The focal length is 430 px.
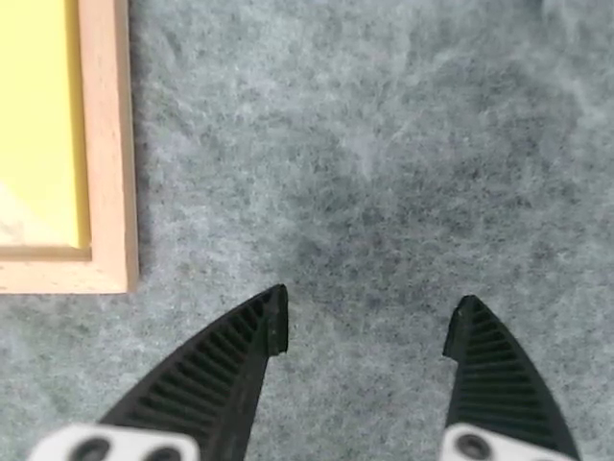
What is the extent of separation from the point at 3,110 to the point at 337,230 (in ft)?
0.339

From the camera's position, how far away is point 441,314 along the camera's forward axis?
14.0cm

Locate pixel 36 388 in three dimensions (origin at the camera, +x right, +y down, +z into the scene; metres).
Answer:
(-0.091, 0.051, 0.140)

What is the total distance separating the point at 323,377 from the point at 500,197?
0.081m

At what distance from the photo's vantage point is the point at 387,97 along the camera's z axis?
13.0cm

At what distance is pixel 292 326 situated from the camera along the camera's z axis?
14.0 centimetres

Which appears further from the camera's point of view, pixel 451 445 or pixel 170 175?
pixel 170 175

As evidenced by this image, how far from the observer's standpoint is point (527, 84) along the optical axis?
131mm

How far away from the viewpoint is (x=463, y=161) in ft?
0.439

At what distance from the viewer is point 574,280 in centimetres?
14.0

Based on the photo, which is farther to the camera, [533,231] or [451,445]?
[533,231]

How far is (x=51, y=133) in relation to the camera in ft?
0.411

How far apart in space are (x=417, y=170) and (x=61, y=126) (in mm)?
105

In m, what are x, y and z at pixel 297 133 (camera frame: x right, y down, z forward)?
(-0.006, -0.030, 0.131)

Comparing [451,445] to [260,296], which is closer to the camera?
[451,445]

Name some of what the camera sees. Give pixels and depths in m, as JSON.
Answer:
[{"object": "tray", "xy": [110, 155], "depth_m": 0.123}]

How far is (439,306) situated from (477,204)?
0.035m

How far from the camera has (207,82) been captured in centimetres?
12.9
